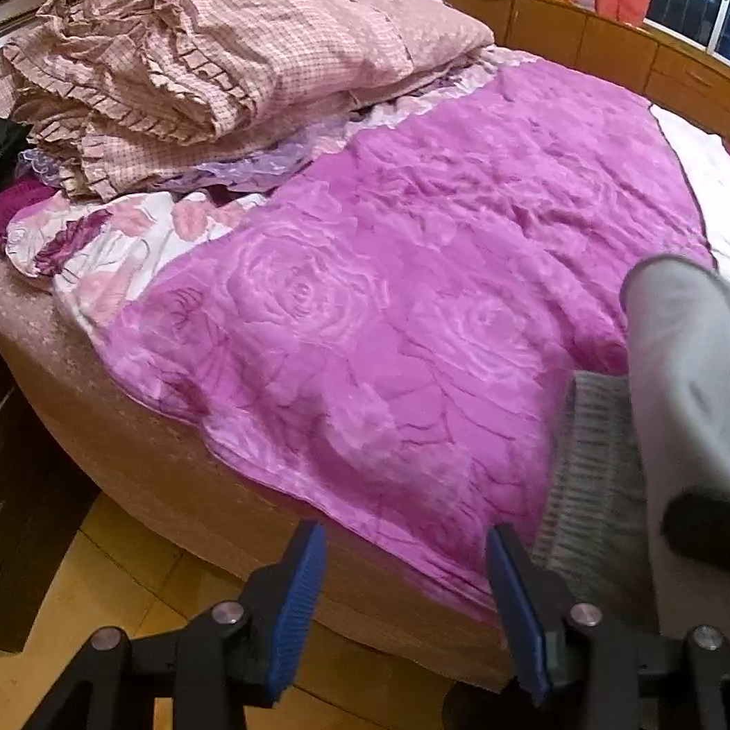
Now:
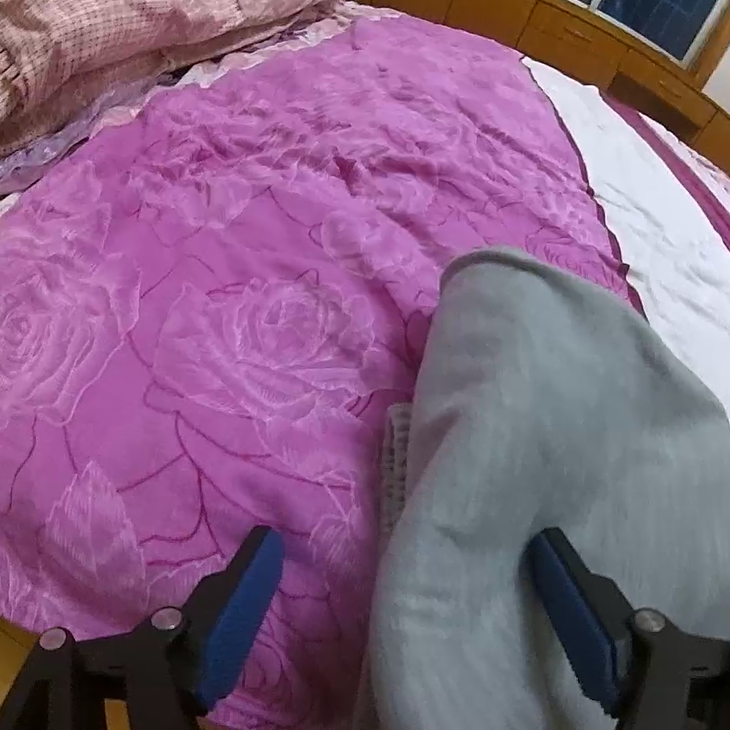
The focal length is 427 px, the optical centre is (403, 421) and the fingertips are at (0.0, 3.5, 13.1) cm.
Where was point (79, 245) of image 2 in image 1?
[337, 244]
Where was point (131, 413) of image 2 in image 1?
[391, 357]
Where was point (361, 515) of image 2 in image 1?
[543, 437]
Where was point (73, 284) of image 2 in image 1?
[335, 269]
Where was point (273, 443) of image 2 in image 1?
[487, 389]
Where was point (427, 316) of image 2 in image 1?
[586, 326]
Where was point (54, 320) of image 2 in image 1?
[329, 290]
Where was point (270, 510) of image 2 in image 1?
[488, 422]
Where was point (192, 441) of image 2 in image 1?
[439, 377]
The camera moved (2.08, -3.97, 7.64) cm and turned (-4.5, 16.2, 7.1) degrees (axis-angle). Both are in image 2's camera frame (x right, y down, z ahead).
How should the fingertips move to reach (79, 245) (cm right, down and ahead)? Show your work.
In image 1: (337, 244)
Lens distortion: too large to triangulate
Depth ≈ 13.4 cm
Right of the camera ≈ -14.1 cm
Down from the camera ≈ -7.6 cm
Offset = (right, down, depth) - fingertips = (-14.1, -7.6, 13.4) - (0.0, 3.5, 13.1) = (-14.1, -11.1, 0.3) cm
If I closed now, would that point be between the fingertips? no
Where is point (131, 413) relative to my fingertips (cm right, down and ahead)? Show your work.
In image 1: (391, 357)
Lens distortion: too large to triangulate
Depth ≈ 11.3 cm
Right of the camera ≈ -8.4 cm
Down from the camera ≈ -0.2 cm
Offset = (right, down, depth) - fingertips = (-8.4, -0.2, 11.3) - (0.0, 3.5, 13.1) = (-8.4, -3.7, -1.8) cm
If I closed now, would that point be between the fingertips? no
